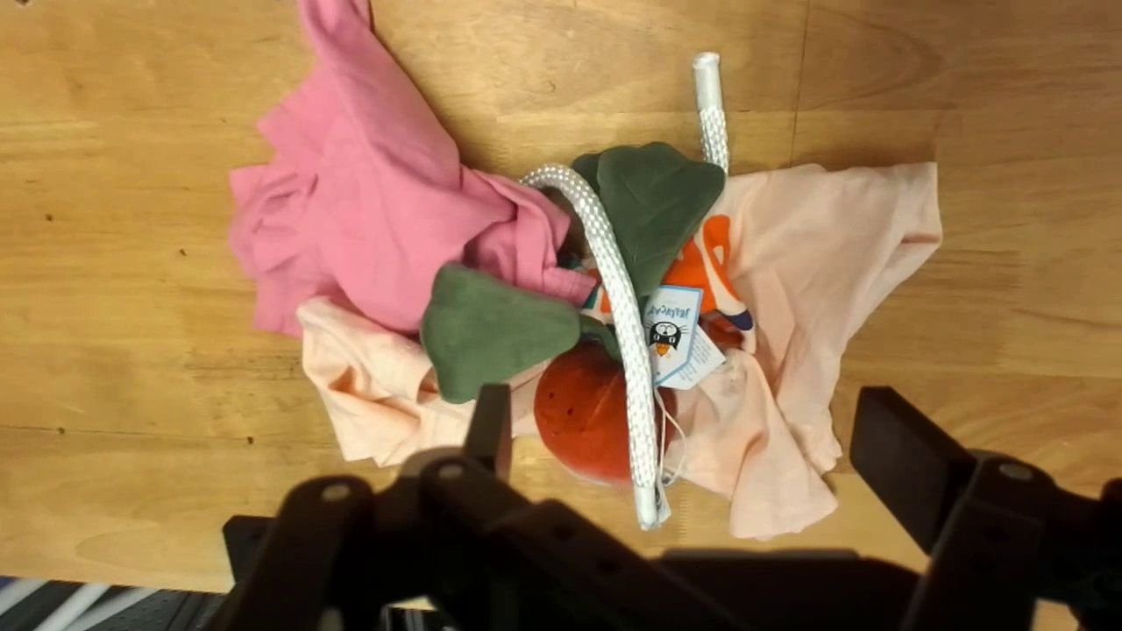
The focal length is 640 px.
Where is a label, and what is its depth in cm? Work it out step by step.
Pixel: (678, 308)
Endpoints: (674, 285), (691, 386)
Size in pixels = sqrt((691 - 674)^2 + (386 - 285)^2) = 102 px
Actual size ≈ 5.4 cm
Depth = focal length * actual size / size in pixels = 640 * 5.4 / 102 = 33.9 cm
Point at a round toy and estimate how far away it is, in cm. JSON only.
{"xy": [578, 415], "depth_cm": 34.3}
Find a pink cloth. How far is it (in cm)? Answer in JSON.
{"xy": [377, 193], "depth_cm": 31.5}
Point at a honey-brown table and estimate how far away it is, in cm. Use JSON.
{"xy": [1026, 350], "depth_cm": 38.3}
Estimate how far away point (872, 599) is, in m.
0.087
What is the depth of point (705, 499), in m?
0.447
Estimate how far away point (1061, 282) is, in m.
0.367
